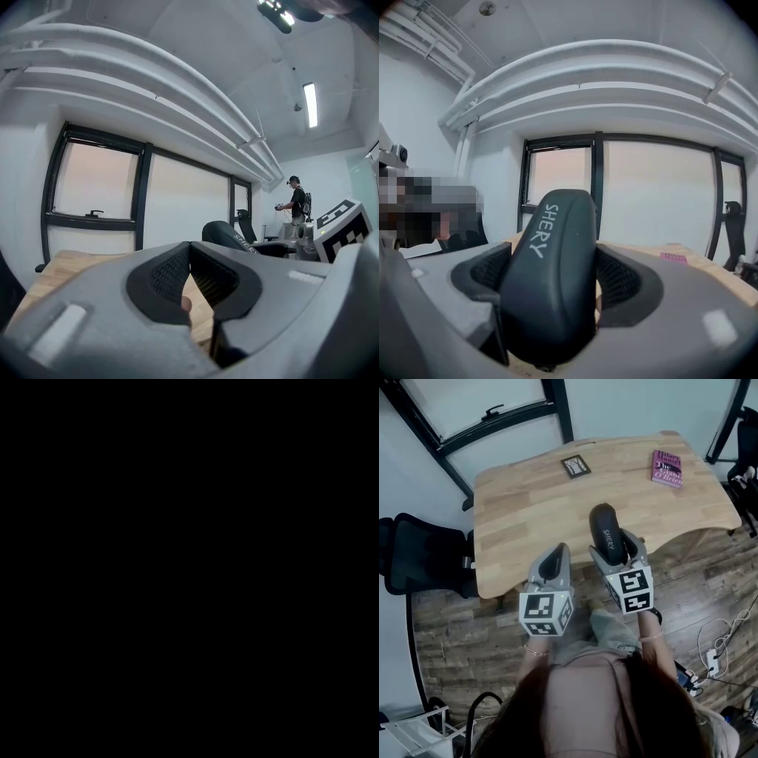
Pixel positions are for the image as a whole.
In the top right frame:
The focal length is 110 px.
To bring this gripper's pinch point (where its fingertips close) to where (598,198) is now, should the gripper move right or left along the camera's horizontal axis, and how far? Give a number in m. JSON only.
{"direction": "right", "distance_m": 0.320}

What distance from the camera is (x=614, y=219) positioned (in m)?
1.14

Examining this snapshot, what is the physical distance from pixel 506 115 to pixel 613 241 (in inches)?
76.36

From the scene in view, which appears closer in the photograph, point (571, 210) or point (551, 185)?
point (571, 210)

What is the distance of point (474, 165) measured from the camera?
1.23m

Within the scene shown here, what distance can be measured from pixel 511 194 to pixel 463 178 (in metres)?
0.69

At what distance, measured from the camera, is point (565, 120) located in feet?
3.28

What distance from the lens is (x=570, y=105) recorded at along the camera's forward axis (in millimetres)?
993

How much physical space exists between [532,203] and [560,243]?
4.549 feet

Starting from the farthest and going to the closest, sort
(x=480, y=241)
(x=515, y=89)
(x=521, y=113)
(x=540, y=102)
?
(x=521, y=113) > (x=540, y=102) > (x=480, y=241) > (x=515, y=89)

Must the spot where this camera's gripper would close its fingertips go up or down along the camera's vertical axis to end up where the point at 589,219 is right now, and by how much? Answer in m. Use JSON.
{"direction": "up", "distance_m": 0.027}

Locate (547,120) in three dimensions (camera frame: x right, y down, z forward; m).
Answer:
(-0.202, -0.706, 1.028)

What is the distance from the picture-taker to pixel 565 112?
39.10 inches

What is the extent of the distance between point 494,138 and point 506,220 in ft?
3.49

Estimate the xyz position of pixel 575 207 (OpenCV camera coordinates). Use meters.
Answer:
(0.006, 0.016, 0.098)

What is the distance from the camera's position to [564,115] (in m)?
0.99

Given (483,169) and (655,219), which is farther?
(483,169)

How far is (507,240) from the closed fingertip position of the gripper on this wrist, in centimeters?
78.1

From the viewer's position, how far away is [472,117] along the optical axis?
92.1 centimetres

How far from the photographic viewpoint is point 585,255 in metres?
0.07

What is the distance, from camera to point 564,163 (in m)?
1.31

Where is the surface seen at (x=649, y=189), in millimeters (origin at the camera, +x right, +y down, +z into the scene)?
(868, 4, 1086)

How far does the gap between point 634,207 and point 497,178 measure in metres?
1.54

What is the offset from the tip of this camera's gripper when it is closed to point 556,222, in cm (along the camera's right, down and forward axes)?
(1.2, -2.8, -2.3)

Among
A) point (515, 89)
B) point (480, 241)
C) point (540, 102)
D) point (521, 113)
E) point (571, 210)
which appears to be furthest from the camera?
point (521, 113)

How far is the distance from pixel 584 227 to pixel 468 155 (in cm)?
191.0

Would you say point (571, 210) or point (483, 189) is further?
point (483, 189)
